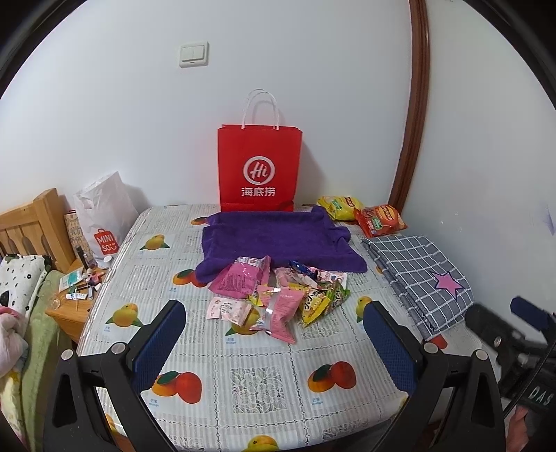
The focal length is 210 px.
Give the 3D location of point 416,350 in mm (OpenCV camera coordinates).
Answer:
(56, 43, 62)

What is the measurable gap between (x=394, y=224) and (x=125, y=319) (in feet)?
2.587

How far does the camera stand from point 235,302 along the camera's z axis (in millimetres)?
379

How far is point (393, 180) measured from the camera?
2.560 ft

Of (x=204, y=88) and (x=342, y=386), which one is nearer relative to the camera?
(x=342, y=386)

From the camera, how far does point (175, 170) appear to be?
633 mm

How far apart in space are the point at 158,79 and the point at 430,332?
97.3cm

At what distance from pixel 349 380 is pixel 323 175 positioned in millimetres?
652

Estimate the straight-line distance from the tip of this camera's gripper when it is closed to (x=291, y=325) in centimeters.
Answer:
26.5

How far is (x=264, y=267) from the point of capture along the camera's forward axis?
0.419m

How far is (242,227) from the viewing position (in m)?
0.598

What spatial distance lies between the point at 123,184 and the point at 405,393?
915 millimetres

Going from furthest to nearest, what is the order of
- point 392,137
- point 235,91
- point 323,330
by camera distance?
point 392,137
point 235,91
point 323,330

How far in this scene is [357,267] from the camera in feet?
1.600

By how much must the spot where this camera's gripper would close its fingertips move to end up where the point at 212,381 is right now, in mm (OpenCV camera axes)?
(-93, 178, 135)

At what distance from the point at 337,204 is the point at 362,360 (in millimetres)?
494

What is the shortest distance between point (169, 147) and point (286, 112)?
15.36 inches

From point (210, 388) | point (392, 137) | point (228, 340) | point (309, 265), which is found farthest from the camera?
point (392, 137)

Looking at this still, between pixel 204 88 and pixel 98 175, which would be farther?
pixel 98 175

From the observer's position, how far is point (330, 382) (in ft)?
0.907

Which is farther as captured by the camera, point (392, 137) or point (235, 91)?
point (392, 137)

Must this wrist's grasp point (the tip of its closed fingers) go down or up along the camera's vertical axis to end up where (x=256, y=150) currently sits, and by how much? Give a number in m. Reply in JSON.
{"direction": "up", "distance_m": 0.276}

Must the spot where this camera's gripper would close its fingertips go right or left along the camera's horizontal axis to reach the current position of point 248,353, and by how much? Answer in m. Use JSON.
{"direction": "left", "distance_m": 0.041}

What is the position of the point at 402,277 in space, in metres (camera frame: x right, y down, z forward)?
(0.305, 0.085, 0.437)

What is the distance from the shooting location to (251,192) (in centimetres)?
60.2

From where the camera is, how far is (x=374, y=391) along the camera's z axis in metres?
0.256

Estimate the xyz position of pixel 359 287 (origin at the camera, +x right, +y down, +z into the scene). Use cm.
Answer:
(19.4, 10.5, 45.2)
